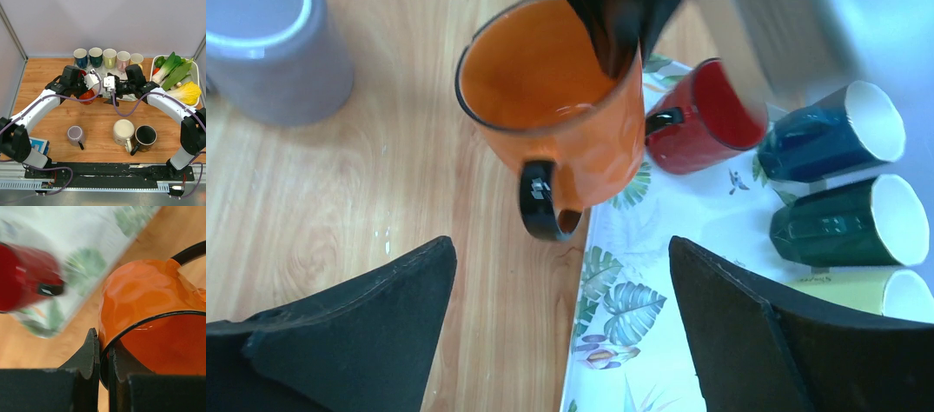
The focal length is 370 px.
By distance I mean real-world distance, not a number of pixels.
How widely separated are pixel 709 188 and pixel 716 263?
31.8 cm

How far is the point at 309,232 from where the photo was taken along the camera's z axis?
0.269m

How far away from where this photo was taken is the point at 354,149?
29.2 centimetres

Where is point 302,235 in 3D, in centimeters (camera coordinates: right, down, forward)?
(-19.5, 2.1, 26.8)

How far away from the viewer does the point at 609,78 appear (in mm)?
187

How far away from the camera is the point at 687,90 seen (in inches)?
12.35

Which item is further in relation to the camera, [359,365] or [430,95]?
[430,95]

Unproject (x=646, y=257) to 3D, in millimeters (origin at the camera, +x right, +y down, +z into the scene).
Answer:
(74, 50, 361)

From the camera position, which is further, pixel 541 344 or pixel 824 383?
pixel 541 344

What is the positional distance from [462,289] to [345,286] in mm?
214

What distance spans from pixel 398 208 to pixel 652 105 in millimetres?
275

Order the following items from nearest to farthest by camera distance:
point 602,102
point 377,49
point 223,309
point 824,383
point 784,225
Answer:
point 824,383 → point 602,102 → point 223,309 → point 377,49 → point 784,225

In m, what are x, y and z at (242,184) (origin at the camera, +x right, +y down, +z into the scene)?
(-0.234, -0.015, 0.260)

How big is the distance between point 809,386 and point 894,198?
0.377 m

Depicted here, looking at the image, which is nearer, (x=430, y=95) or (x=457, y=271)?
(x=457, y=271)

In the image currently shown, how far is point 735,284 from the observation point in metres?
0.096

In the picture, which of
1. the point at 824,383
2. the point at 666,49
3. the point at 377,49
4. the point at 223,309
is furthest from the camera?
the point at 666,49

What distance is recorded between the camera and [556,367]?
31.6 centimetres

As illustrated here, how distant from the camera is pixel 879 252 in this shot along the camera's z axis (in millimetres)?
322

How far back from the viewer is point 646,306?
350mm

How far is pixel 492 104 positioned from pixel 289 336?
0.153 meters

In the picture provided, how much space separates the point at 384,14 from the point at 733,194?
1.281ft

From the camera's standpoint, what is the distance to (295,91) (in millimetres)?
242
